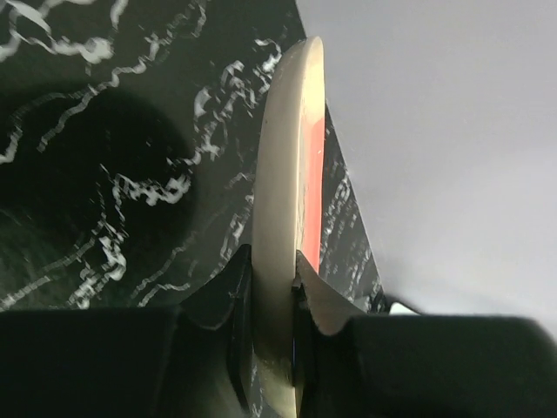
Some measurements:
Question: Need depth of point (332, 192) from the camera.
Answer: 52.4 centimetres

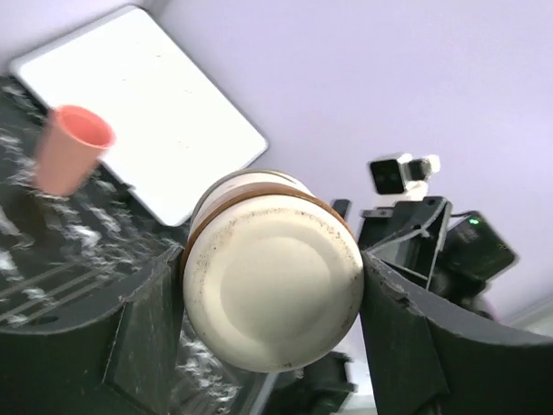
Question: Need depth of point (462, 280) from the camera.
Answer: 38.2 centimetres

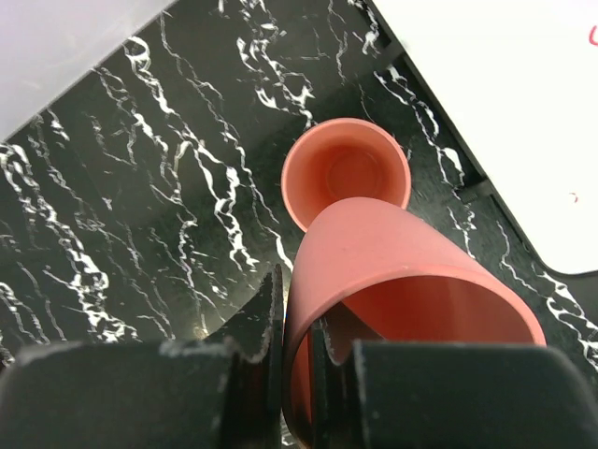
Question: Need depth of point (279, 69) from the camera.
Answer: 36.8 centimetres

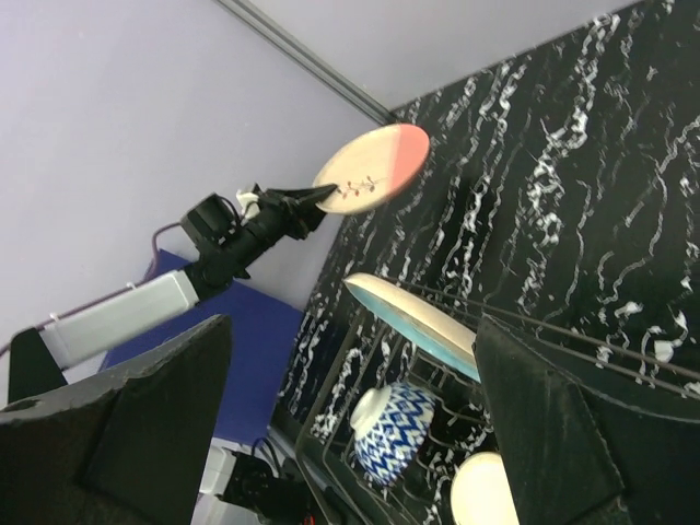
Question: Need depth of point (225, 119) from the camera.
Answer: 84.6 centimetres

